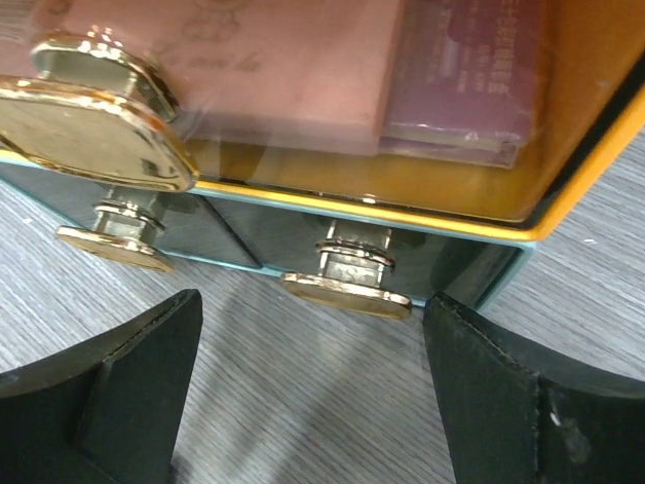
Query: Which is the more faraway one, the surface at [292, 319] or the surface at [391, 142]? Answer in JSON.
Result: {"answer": "surface at [292, 319]"}
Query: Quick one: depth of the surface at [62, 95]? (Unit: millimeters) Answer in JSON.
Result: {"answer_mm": 64}
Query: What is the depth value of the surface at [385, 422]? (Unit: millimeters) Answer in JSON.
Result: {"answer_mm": 154}
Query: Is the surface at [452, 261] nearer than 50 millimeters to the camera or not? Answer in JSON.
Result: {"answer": false}
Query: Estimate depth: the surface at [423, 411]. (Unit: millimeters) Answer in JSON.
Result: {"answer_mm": 154}
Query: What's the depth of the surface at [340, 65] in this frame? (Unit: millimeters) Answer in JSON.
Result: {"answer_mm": 82}
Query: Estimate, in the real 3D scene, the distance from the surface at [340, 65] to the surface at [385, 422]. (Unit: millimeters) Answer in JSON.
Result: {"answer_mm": 121}
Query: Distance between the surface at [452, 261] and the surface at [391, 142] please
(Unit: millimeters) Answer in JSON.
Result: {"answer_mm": 43}
